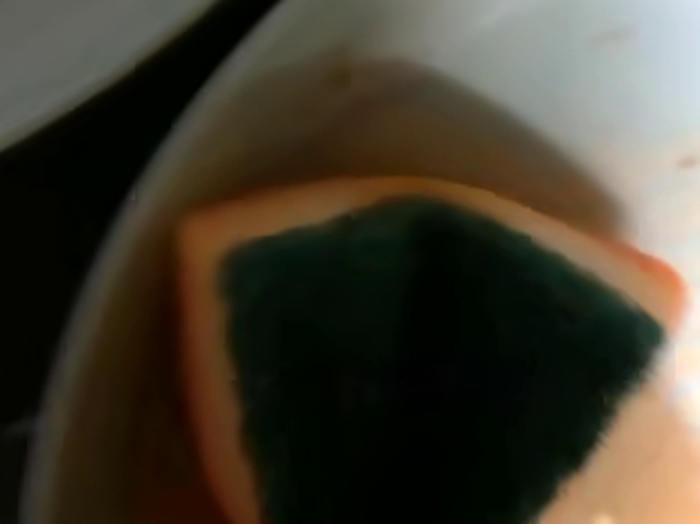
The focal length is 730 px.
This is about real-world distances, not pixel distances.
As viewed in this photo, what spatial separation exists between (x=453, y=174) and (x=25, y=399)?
0.062 metres

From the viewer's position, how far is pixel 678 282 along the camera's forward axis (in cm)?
10.1

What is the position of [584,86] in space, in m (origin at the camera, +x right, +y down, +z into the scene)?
(0.030, -0.022, 0.095)

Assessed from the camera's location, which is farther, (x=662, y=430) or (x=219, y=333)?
(x=662, y=430)

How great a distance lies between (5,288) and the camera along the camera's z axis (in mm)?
90

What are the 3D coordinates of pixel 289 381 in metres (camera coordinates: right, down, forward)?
(-0.007, 0.013, 0.080)

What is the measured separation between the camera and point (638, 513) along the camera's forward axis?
4.15 inches

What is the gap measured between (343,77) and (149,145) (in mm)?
25

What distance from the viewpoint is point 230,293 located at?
0.267ft

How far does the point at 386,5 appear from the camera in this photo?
91 millimetres

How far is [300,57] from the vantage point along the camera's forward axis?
0.298 ft

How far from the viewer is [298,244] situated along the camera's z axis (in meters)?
0.082

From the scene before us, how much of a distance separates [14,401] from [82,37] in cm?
4.5

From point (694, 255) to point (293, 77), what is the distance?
60 millimetres

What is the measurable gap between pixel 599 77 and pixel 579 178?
13mm

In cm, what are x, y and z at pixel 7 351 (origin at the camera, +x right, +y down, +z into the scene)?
(-4.3, 1.1, 9.1)

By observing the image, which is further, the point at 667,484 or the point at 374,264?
the point at 667,484

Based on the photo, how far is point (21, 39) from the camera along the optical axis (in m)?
0.085

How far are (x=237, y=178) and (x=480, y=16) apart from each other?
3.6cm

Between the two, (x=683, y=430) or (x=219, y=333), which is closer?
(x=219, y=333)

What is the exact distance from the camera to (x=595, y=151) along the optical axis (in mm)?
97
